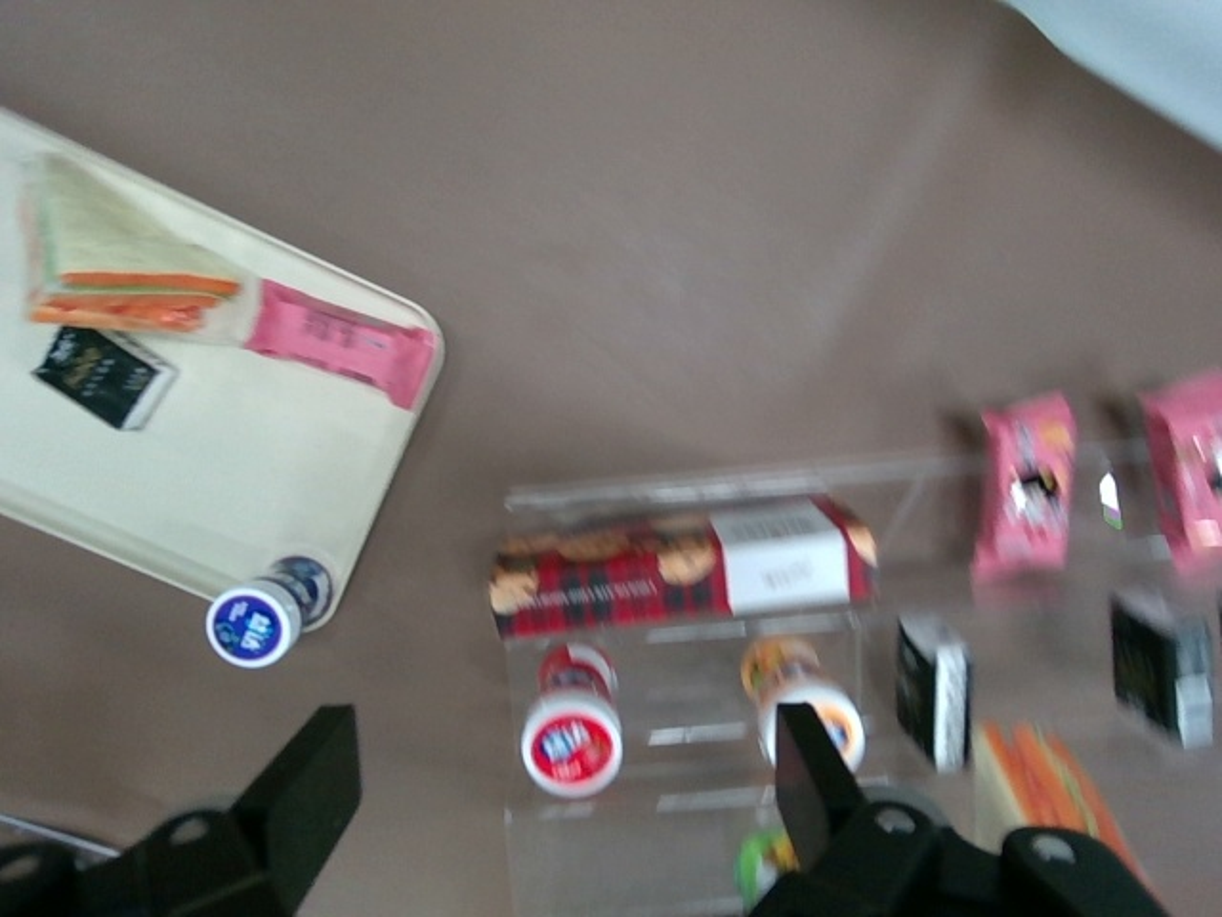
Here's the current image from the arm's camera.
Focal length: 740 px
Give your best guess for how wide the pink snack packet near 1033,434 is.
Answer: 0.054 meters.
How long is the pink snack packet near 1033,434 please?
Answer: 0.117 meters.
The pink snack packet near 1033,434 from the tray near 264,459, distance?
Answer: 0.540 meters.
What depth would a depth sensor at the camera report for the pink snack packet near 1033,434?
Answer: 0.485 meters.
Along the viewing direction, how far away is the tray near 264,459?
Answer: 0.541 meters.
